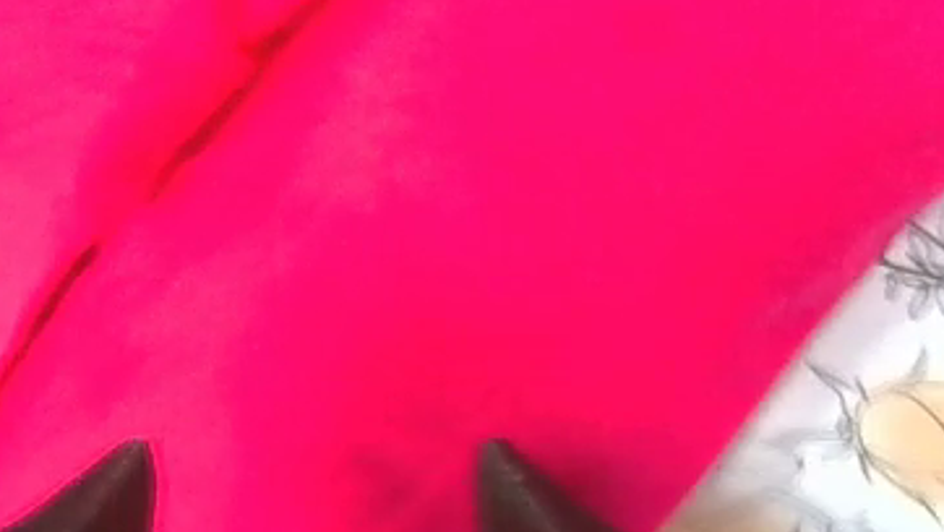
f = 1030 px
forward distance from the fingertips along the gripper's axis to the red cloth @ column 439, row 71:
6.8 centimetres
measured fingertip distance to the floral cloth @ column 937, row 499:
8.9 centimetres
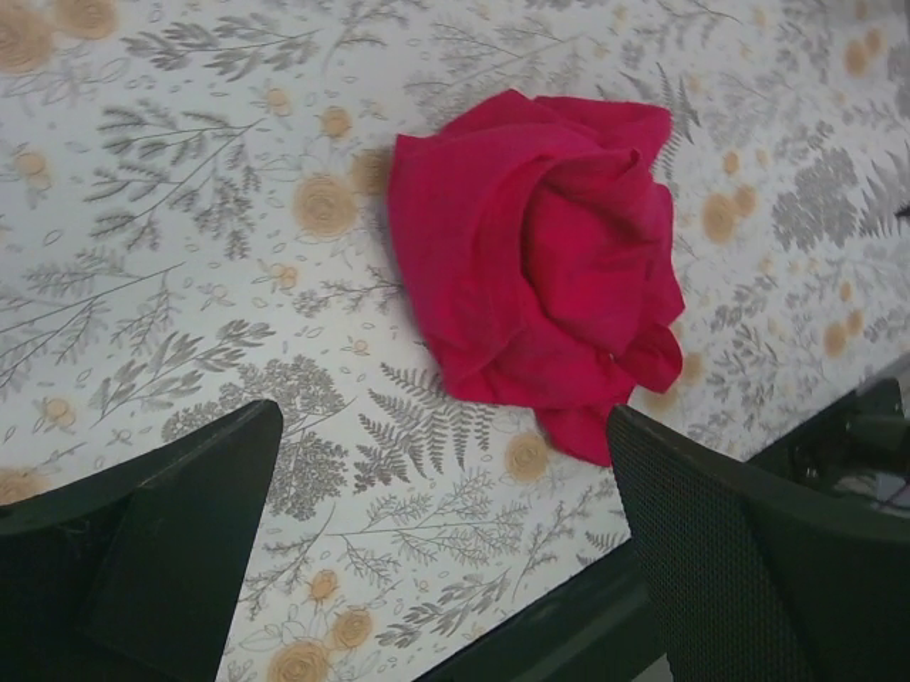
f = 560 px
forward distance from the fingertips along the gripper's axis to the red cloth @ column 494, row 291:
15.9 centimetres
